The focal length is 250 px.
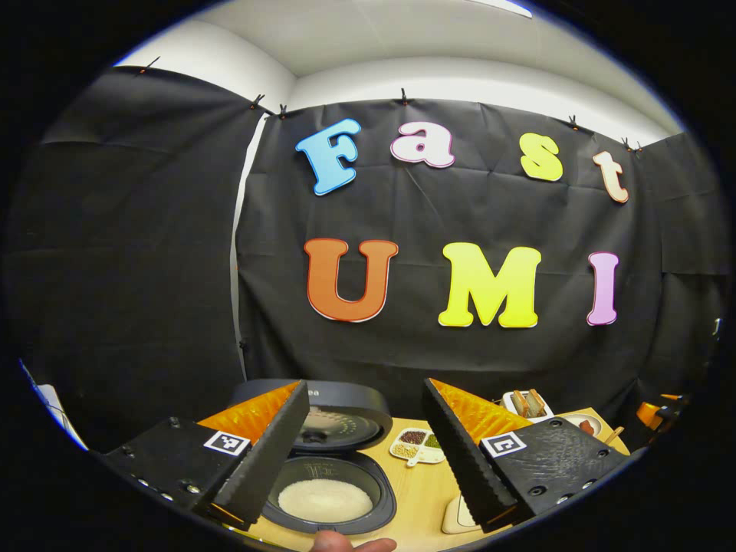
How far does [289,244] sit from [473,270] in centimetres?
62.5

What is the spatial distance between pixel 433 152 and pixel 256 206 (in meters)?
0.69

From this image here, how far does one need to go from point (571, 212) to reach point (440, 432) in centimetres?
92.3

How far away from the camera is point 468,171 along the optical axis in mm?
715

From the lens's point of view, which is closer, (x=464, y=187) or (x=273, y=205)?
(x=464, y=187)

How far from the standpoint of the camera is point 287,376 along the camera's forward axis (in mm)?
809

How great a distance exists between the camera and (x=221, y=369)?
71.5cm

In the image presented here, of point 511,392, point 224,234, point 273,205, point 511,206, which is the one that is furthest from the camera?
point 273,205

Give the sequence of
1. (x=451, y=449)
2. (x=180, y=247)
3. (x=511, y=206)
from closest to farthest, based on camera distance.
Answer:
(x=451, y=449), (x=180, y=247), (x=511, y=206)

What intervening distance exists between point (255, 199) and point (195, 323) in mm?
560

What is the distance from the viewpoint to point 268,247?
0.82m

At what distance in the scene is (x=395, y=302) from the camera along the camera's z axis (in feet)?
2.47

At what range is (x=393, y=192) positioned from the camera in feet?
2.53

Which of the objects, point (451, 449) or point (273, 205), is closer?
point (451, 449)

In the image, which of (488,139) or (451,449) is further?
(488,139)

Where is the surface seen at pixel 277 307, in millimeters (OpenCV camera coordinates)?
(-317, 122, 805)

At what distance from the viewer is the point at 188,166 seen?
0.58m

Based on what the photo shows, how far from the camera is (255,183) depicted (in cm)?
83.0

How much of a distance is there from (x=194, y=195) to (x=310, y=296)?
1.896ft

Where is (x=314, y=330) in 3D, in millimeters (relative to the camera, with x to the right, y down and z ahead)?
(-180, 208, 788)

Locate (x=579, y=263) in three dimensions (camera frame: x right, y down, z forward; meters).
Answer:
(0.727, -0.053, 0.602)

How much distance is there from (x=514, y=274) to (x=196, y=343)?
1.07 m

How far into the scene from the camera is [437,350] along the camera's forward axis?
27.49 inches
